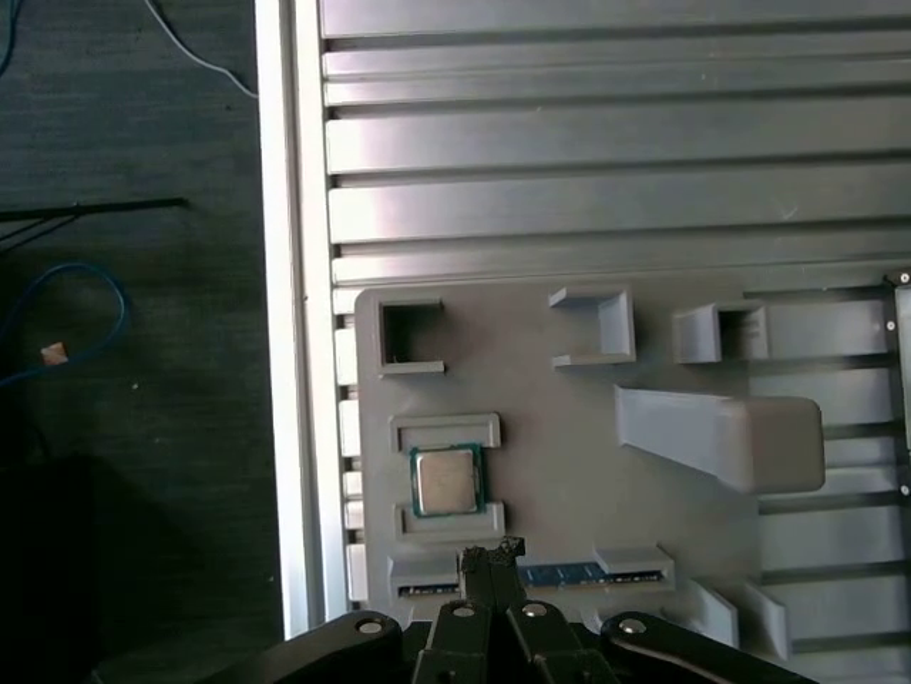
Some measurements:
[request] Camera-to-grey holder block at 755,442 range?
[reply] 17.3 cm
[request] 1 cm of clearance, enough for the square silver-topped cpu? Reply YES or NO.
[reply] NO
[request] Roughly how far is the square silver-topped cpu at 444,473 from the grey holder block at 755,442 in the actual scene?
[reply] 16.1 cm
